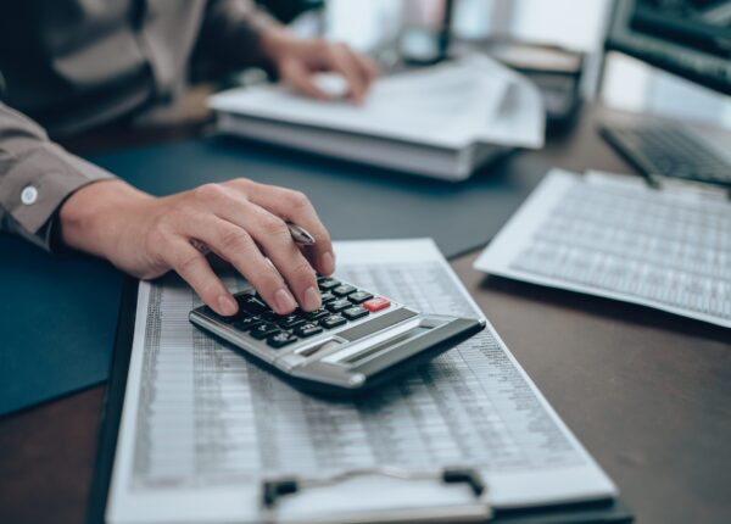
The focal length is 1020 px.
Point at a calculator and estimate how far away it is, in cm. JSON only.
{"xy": [338, 338], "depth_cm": 56.8}
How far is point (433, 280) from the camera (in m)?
0.673
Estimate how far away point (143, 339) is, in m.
0.579
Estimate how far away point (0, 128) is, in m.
0.737
